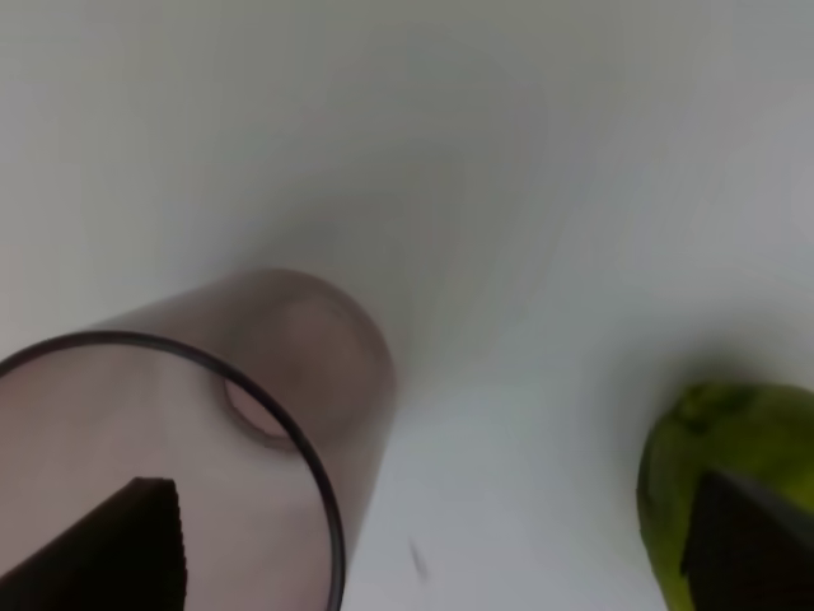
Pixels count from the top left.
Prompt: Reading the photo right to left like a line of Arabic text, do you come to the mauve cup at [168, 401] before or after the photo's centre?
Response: After

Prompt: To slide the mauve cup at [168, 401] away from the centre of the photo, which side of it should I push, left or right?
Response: Right

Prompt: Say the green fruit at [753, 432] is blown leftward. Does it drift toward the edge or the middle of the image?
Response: The middle

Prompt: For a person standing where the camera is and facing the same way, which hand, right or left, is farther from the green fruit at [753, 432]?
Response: Left

